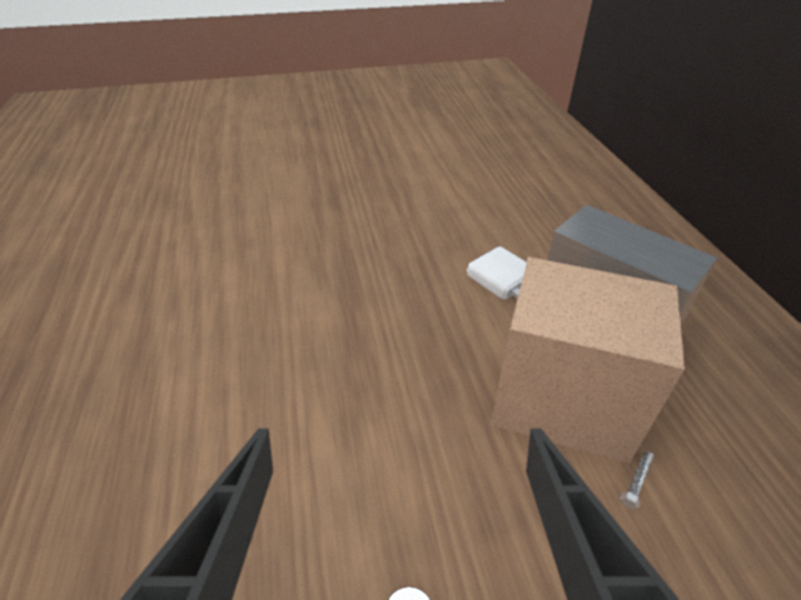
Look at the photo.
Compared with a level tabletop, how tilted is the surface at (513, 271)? 0 degrees.
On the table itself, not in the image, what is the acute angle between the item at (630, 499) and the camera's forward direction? 36 degrees.
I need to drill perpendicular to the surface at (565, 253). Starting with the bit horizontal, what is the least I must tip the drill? 0 degrees.
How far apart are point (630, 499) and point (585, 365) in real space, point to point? 9 centimetres.
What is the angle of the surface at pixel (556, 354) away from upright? 0 degrees.
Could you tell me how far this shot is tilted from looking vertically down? 47 degrees.
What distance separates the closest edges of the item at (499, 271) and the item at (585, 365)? 5 centimetres.
